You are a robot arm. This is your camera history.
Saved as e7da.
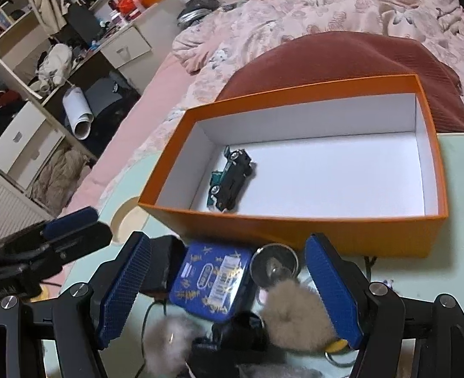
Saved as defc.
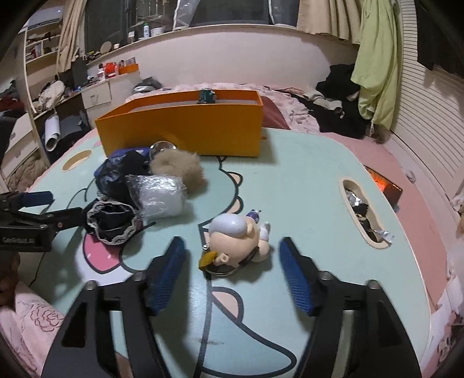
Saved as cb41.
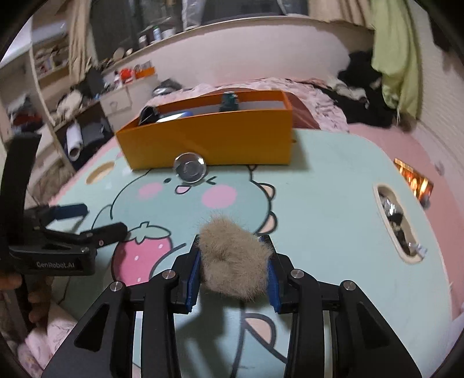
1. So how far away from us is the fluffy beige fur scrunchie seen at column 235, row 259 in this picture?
That's 8.9 cm.
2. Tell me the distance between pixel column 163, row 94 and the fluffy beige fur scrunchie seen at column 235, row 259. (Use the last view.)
Straight line: 143.0 cm.
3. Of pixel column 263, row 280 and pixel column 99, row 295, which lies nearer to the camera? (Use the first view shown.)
Pixel column 99, row 295 is closest.
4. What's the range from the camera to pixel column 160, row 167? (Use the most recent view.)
The camera is 22.3 cm from pixel column 160, row 167.
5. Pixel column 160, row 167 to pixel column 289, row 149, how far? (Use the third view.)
About 16.1 cm apart.
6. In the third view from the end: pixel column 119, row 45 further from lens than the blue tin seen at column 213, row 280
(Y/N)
Y
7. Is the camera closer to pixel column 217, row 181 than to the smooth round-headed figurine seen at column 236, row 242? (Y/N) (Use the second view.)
N
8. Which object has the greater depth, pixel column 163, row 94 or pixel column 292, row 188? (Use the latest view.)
That's pixel column 163, row 94.
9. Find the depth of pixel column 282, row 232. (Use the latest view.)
It's roughly 13.1 cm from the lens.
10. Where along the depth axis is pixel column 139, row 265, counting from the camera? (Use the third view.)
Its depth is about 12.4 cm.
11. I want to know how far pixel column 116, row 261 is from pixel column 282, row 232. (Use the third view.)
Approximately 14.3 cm.
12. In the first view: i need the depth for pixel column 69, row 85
It's about 114.8 cm away.
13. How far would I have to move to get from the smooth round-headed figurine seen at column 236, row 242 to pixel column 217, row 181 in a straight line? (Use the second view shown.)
Somewhere around 9.0 cm.
